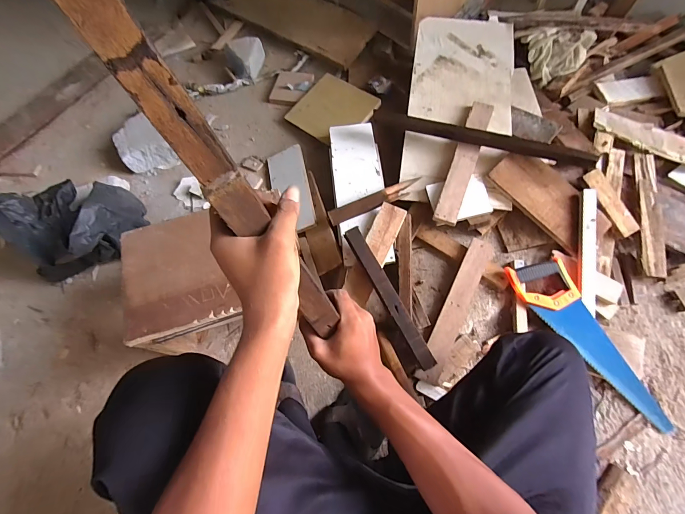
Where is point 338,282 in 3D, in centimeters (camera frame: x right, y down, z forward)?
(-0.8, 6.0, 79.6)

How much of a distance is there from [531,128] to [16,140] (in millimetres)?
1470

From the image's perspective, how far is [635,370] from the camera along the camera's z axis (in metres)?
0.708

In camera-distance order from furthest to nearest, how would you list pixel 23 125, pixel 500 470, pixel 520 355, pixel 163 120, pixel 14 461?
pixel 23 125 > pixel 14 461 > pixel 520 355 > pixel 500 470 > pixel 163 120

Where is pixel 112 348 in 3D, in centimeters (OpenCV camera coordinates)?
(-54.6, 21.8, 80.6)

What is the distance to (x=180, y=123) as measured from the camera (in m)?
0.245

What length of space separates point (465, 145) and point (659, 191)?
47.8 cm

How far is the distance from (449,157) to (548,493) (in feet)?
2.209

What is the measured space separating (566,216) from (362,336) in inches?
25.26

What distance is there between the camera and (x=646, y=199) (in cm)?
78.8

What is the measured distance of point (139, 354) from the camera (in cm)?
82.5

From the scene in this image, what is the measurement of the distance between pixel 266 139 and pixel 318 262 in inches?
17.71

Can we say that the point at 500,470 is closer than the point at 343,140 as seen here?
Yes

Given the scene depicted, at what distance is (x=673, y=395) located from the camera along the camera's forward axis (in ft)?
2.294

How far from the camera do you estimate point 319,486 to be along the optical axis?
1.217 ft

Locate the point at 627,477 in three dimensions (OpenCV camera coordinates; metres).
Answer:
(0.551, 0.426, 0.639)

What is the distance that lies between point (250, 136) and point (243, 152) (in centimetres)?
6.1

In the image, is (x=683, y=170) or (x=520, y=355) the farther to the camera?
(x=683, y=170)

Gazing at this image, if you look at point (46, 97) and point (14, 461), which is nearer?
point (14, 461)

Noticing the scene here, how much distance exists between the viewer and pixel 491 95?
2.828ft

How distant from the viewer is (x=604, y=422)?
2.257ft

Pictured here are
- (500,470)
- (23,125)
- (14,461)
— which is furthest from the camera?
(23,125)

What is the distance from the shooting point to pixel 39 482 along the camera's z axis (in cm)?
70.1
